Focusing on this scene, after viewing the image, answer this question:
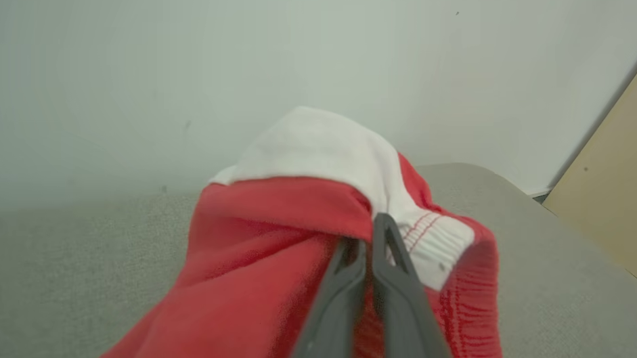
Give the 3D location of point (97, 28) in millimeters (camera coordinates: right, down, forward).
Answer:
(-210, -144, 354)

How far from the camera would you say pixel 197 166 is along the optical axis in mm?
476

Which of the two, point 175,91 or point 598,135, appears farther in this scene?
point 598,135

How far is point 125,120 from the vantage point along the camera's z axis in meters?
0.407

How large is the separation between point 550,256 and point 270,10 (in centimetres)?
47.2

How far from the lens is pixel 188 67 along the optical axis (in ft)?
1.342

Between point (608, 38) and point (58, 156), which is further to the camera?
point (608, 38)

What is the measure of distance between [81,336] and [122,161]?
27.9 cm

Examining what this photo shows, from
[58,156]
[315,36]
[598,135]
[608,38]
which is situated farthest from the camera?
[598,135]

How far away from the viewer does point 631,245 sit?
82.4 centimetres

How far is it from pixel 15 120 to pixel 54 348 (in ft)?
0.917

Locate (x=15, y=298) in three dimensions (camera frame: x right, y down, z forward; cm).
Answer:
(-17.8, 7.0, 20.3)

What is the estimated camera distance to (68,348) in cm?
18.2

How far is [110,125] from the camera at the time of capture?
403 mm

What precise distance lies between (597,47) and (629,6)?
11.6cm

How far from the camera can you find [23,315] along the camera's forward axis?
0.195 metres

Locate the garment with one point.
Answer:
(256, 282)

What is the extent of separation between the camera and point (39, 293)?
210 mm
